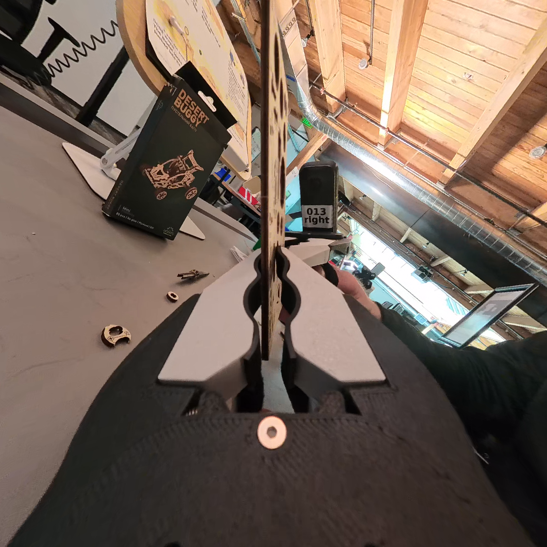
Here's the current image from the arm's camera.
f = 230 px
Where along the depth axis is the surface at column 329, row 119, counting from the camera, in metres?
roughly 4.475 m
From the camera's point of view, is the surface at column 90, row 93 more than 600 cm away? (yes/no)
no
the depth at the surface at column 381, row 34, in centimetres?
roughly 299.1 cm
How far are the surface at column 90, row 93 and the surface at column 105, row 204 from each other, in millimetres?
roughly 4819 mm
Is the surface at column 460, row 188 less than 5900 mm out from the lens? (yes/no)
yes
